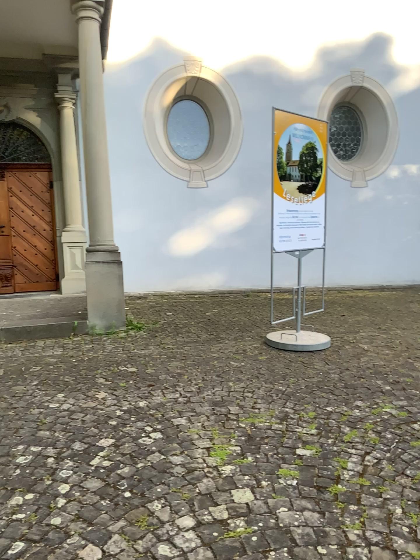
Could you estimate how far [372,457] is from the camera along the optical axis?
2.44 metres

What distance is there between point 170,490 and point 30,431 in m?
1.05

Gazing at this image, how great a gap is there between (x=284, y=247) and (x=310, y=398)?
1.80 meters

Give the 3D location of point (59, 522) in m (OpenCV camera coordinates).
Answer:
(-0.62, 1.03, 1.93)

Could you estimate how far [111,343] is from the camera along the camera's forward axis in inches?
184

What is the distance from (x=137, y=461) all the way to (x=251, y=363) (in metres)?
1.79

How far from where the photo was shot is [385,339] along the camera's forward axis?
15.5ft

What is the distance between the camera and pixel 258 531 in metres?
1.88

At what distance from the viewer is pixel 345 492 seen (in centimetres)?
215

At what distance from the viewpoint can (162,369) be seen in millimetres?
3838

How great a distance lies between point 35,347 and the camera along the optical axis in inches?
181

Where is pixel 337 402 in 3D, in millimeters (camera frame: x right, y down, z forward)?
(875, 881, 3178)

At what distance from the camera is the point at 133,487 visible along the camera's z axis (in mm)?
2168

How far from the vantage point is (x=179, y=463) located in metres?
2.38

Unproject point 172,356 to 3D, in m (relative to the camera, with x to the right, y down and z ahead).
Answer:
(-0.33, 0.75, 4.20)

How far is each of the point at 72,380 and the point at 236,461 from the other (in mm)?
1693

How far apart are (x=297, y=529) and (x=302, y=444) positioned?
0.72m
